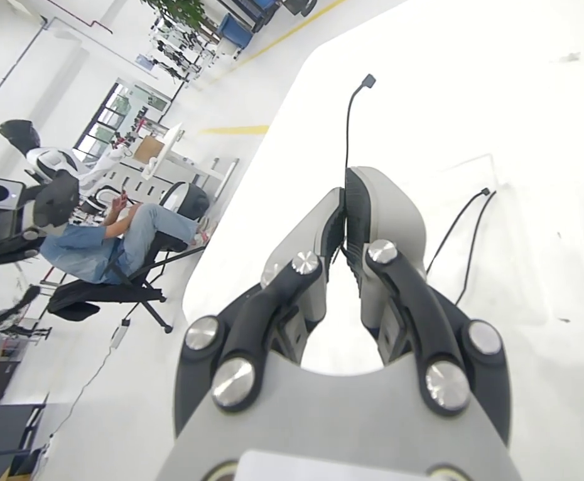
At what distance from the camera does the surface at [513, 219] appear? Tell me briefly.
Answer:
It's roughly 16 cm from the lens.
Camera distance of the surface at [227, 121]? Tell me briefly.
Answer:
It's roughly 378 cm from the lens.
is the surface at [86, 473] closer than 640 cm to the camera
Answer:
Yes
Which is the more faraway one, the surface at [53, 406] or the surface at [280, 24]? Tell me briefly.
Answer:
It would be the surface at [53, 406].
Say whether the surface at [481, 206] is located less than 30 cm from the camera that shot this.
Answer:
Yes
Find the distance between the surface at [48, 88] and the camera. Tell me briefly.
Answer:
Estimated at 514 cm.
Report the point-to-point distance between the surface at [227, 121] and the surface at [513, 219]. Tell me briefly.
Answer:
Roughly 410 cm.
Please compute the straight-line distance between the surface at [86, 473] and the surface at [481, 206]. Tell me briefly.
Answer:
Roughly 330 cm in a straight line.
